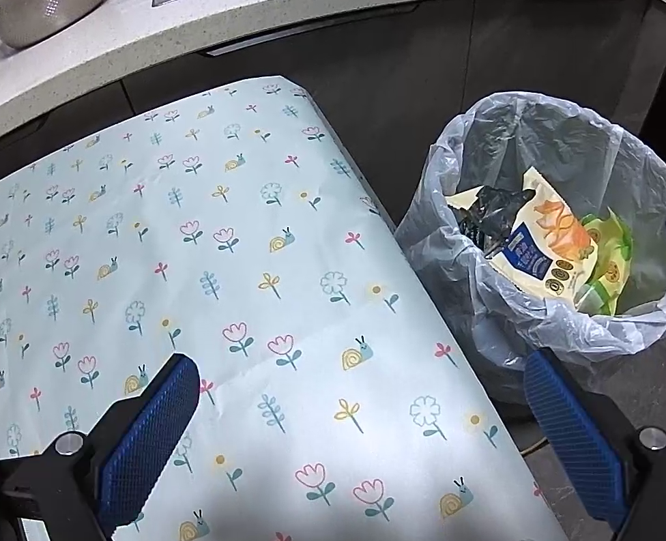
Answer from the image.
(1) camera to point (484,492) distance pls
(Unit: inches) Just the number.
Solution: 7.2
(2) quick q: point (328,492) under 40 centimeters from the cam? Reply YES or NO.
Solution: YES
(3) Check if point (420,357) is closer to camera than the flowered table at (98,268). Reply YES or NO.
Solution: YES
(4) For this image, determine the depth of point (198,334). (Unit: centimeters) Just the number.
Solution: 25.2
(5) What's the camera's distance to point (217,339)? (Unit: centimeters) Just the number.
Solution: 24.9
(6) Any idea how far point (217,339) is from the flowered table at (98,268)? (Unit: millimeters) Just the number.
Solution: 125
